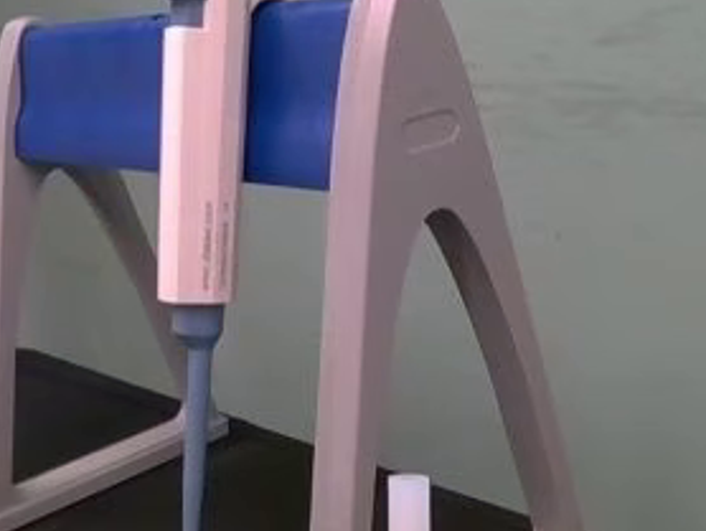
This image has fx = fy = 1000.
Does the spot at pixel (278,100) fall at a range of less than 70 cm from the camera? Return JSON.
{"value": true}

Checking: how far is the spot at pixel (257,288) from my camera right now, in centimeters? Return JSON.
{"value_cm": 102.8}

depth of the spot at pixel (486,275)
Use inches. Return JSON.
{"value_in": 14.9}

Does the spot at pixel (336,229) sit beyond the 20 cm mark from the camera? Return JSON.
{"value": true}

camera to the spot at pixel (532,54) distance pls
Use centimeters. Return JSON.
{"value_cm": 74.6}

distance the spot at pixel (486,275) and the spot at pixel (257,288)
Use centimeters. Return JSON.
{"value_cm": 66.6}

